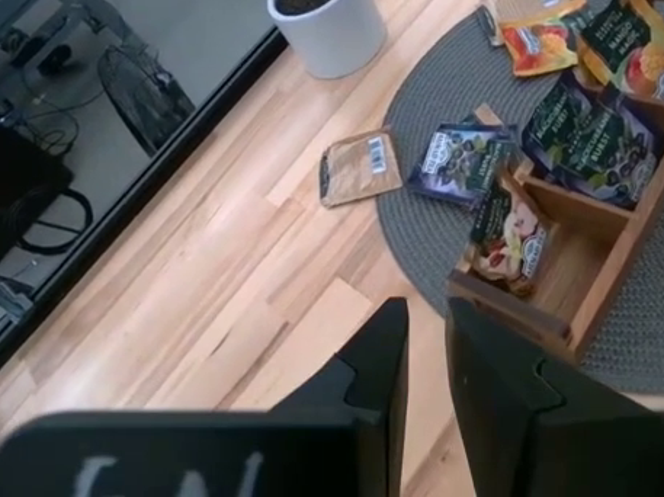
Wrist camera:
1. On which side, left or right, of the fingers is the orange-yellow tea sachet at (637, 55)? Use a full sentence.
Horizontally, the orange-yellow tea sachet at (637, 55) is offset from the gripper to the right.
2. hmm, the wooden tray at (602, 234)... left of my hand or right? Use a full sentence.
The wooden tray is positioned to the gripper's right.
3. In camera terms, does the TCP go up or down to point at the orange-yellow tea sachet at (637, 55)? Use a full sentence.
From the wrist cam's viewpoint, getting the tool on the orange-yellow tea sachet at (637, 55) means going up.
4. Would the hand remain short of the wooden tray following a 30 centimetres forward move along its axis?
no
